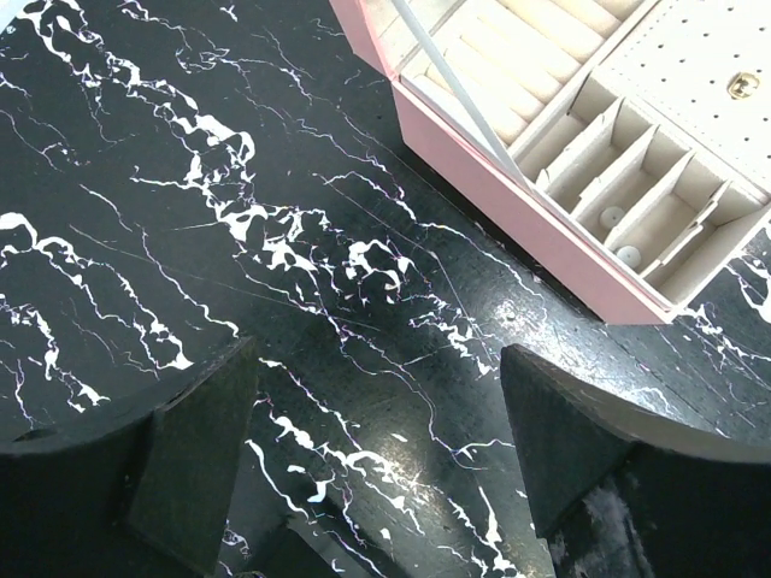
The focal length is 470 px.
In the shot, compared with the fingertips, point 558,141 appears higher.
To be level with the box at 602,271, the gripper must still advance 0.066 m.
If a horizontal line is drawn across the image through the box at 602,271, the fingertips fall below it.
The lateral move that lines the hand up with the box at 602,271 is 0.101 m to the right.
